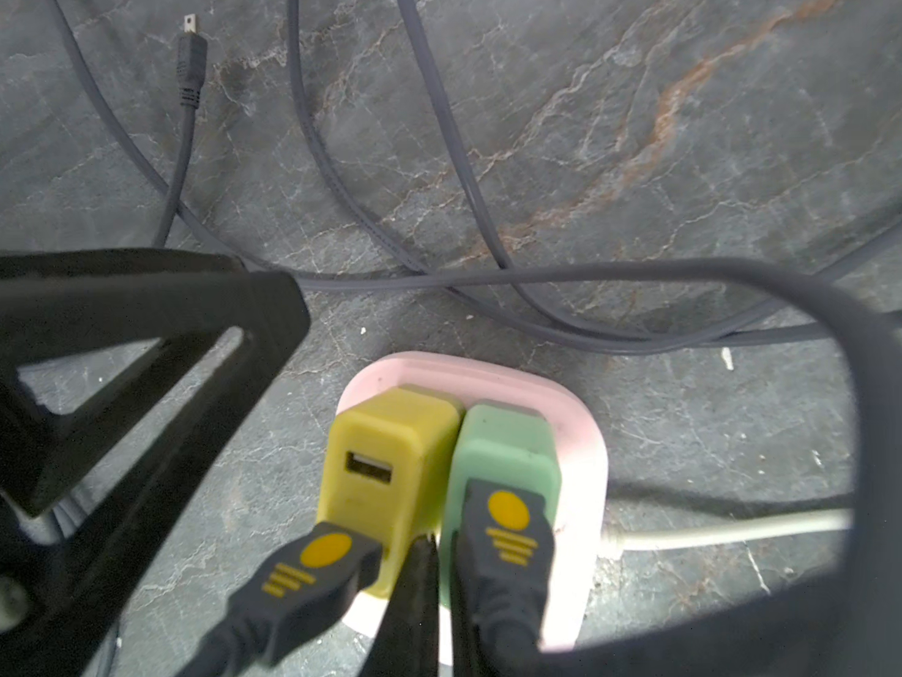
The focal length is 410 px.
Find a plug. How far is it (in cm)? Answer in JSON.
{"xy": [193, 44], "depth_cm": 18.0}
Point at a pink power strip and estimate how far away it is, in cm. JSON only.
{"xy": [474, 381], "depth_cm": 14.1}
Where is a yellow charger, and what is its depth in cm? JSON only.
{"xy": [392, 437], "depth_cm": 9.9}
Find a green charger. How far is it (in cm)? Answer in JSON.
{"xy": [506, 453], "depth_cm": 9.5}
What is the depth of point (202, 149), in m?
0.19
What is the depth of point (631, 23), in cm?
15.7
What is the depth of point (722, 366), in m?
0.15
